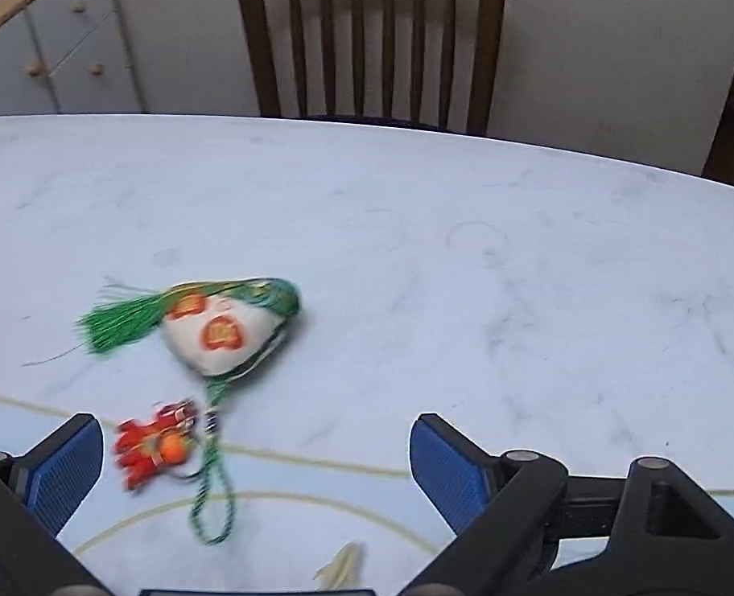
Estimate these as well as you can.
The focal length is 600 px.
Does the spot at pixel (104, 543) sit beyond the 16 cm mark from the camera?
yep
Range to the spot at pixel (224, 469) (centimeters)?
29.0
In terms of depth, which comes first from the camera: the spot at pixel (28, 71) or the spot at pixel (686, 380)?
spot at pixel (686, 380)
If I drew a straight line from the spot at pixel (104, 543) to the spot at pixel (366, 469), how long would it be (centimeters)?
13.6
